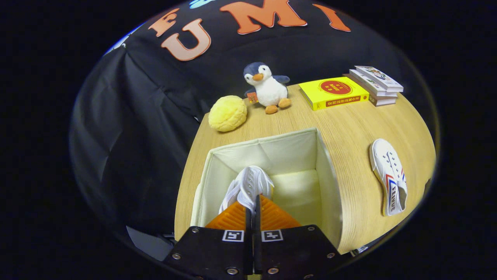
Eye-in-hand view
Q1. Which is closer: the wooden table at 350,124, the yellow round plush at 228,113?
A1. That would be the wooden table.

Q2. the surface at 190,140 or the surface at 294,120 nearer to camera
A2. The nearer one is the surface at 294,120.

Q3. 9 inches: is the yellow book at 334,93 farther than that from the camera? Yes or no?
A3. yes

Q4. What's the distance to the surface at 168,112 from the camera position in inches? Round it.
A4. About 28 inches.

